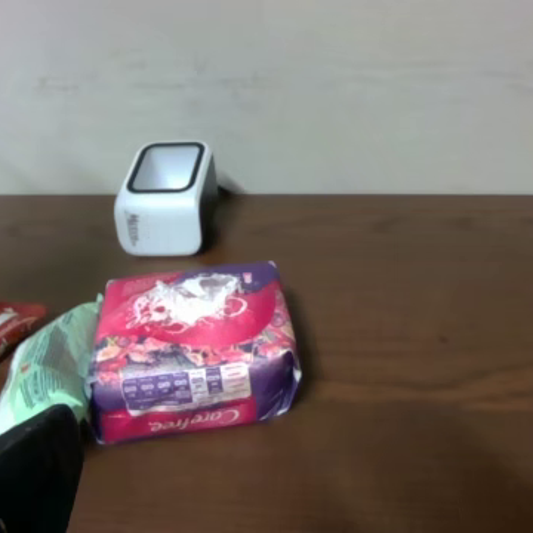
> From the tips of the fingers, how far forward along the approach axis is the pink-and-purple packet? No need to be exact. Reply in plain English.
It's 16 centimetres.
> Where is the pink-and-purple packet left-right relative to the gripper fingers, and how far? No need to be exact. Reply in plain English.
Roughly 7 centimetres left for the pink-and-purple packet.
